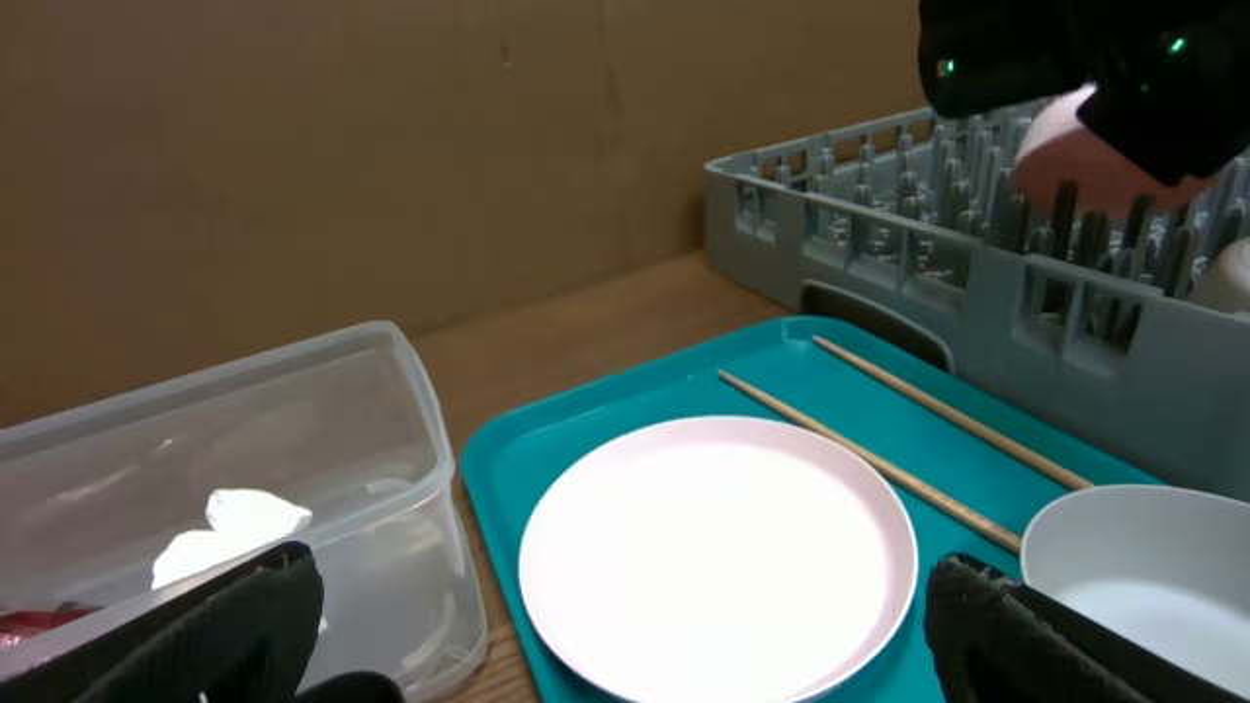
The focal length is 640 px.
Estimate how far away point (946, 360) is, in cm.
41.4
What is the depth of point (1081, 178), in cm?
37.5
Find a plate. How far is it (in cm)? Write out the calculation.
Position in the image: (717, 567)
Endpoints: (520, 559), (916, 559)
Size in the image = 916 - 520 = 396 px
Actual size ≈ 18.2 cm
Distance from the camera = focal length * actual size / size in the image = 640 * 18.2 / 396 = 29.4 cm
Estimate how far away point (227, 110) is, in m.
0.476
